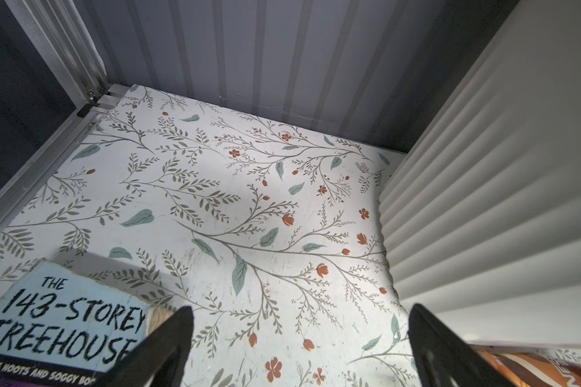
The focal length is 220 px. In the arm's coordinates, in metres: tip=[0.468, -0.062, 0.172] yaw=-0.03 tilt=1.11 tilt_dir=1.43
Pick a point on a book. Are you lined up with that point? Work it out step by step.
Book: at (66, 324)
Spot straight below the gripper: (264, 344)
Error right in the image ≈ -0.160 m
Error up in the image ≈ 0.011 m
Image right, in the arm's axes = (cos(yaw), sin(yaw)) = (cos(-0.03), sin(-0.03)) = (1.000, -0.030)
Image up, in the arm's axes = (-sin(yaw), cos(yaw)) = (0.030, 1.000)
Move = error right * image right + error up * image up = -0.160 * (1.000, -0.030) + 0.011 * (0.030, 1.000) = (-0.160, 0.016) m
Goal = tip + move = (0.468, -0.062) + (-0.160, 0.016) = (0.308, -0.046) m
Length of the move = sqrt((-0.160)^2 + 0.016^2) = 0.161 m
Lined up (within 0.02 m)? 0.161 >= 0.02, so no
